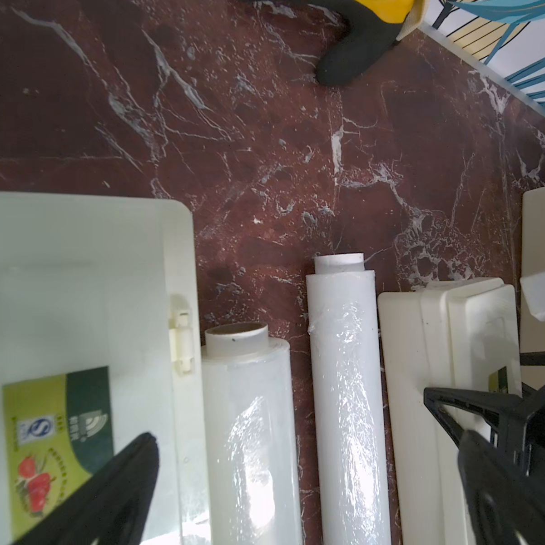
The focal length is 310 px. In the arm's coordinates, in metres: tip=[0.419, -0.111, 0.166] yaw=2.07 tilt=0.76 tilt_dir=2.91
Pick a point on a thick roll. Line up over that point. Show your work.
Thick roll: at (250, 424)
Where the gripper would land: (225, 380)
Gap right in the image ≈ 0.015 m
Gap up in the image ≈ -0.024 m
Image right, in the arm's axes = (cos(yaw), sin(yaw)) = (cos(2.07), sin(2.07)) = (-0.479, 0.878)
Image up, in the arm's axes = (-sin(yaw), cos(yaw)) = (-0.878, -0.479)
Move = gap right × image right + gap up × image up = 0.015 × (-0.479, 0.878) + (-0.024) × (-0.878, -0.479) = (0.014, 0.025) m
Goal = tip + move = (0.419, -0.111) + (0.014, 0.025) = (0.433, -0.086) m
Distance to move = √(0.014² + 0.025²) = 0.029 m
Lined up before the move (within 0.02 m)? 0.029 ≥ 0.02, so no
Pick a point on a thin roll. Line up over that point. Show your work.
Thin roll: at (349, 378)
Where the gripper would land: (225, 380)
Gap right in the image ≈ 0.093 m
Gap up in the image ≈ -0.012 m
Image right, in the arm's axes = (cos(yaw), sin(yaw)) = (cos(2.07), sin(2.07)) = (-0.479, 0.878)
Image up, in the arm's axes = (-sin(yaw), cos(yaw)) = (-0.878, -0.479)
Move = gap right × image right + gap up × image up = 0.093 × (-0.479, 0.878) + (-0.012) × (-0.878, -0.479) = (-0.034, 0.087) m
Goal = tip + move = (0.419, -0.111) + (-0.034, 0.087) = (0.385, -0.024) m
Distance to move = √((-0.034)² + 0.087²) = 0.093 m
Lined up before the move (within 0.02 m)? 0.093 ≥ 0.02, so no
